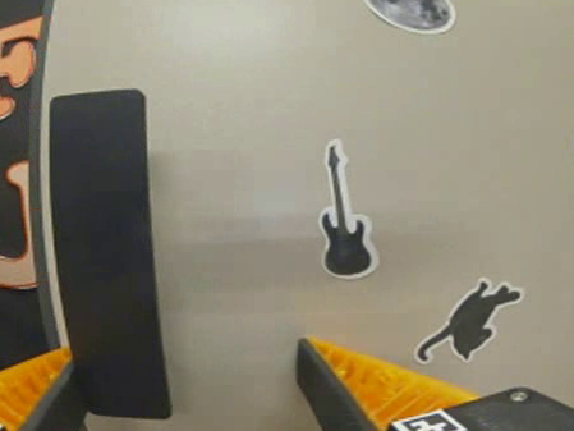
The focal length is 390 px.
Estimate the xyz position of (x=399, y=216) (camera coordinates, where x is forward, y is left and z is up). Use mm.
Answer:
(168, -51, -1)

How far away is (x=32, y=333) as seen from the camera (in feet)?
2.034

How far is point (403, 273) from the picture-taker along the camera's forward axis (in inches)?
6.62

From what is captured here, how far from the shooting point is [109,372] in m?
0.113

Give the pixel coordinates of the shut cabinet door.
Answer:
(347, 104)

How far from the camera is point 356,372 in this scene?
0.403 feet

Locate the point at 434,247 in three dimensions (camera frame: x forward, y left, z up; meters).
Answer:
(0.170, -0.070, -0.017)

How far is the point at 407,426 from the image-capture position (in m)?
0.076

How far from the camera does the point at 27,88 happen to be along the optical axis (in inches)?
21.92

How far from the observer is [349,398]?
0.339 feet

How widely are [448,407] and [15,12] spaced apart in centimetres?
92.5

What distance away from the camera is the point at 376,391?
0.351 feet
